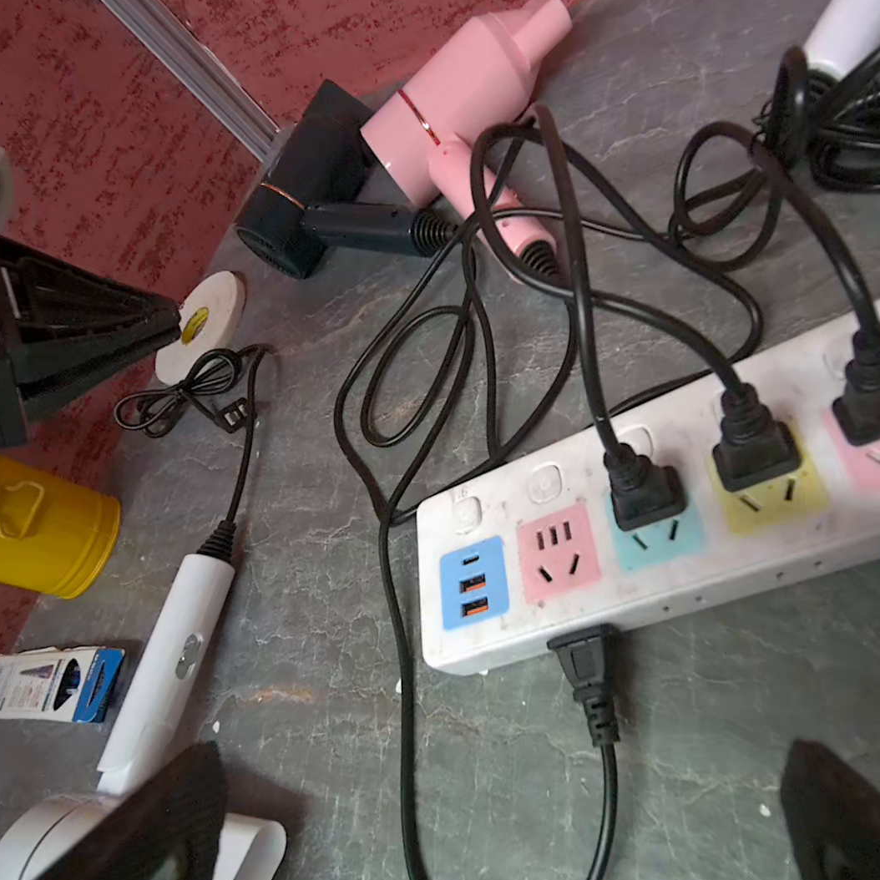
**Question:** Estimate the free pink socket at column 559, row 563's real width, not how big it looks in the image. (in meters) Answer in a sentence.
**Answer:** The true width of the free pink socket at column 559, row 563 is 0.033 meters.

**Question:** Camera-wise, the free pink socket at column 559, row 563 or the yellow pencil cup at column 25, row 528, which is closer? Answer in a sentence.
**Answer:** When the free pink socket at column 559, row 563 and the yellow pencil cup at column 25, row 528 are compared by distance to the camera, the closer is the free pink socket.

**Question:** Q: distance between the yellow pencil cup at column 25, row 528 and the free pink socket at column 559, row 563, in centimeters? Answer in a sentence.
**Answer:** Measured in 3D, the distance from the yellow pencil cup at column 25, row 528 to the free pink socket at column 559, row 563 is 45.3 centimeters.

